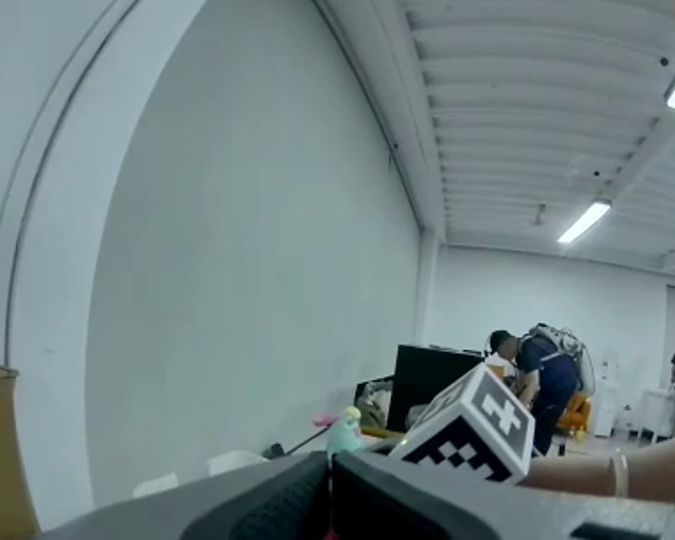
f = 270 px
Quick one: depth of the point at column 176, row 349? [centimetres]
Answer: 57.7 cm from the camera.
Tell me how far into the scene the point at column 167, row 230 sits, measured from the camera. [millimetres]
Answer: Approximately 566 mm.
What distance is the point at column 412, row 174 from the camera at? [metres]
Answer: Approximately 2.930 m.
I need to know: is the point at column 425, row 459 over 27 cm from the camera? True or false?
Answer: false
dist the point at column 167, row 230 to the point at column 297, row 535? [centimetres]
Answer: 65.8 cm
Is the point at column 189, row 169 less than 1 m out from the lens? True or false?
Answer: true
